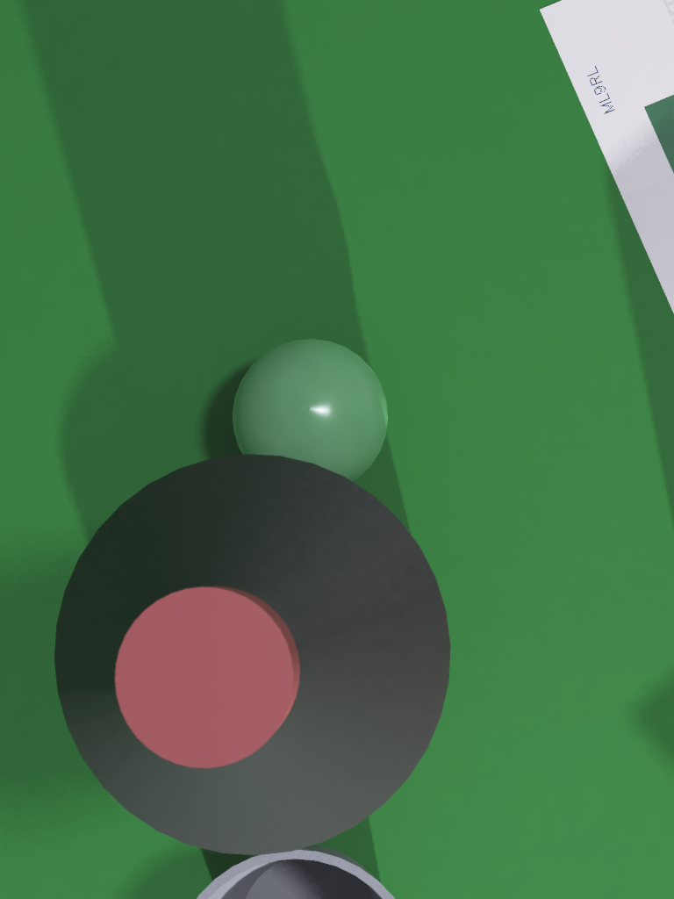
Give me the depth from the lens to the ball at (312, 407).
0.502 m.
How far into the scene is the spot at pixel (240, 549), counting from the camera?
0.281 m.
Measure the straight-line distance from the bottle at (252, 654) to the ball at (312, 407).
0.264 m.
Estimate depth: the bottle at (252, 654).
0.242 m.
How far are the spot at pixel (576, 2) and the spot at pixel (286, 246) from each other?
0.149 m.
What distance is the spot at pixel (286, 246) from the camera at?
0.565 m.
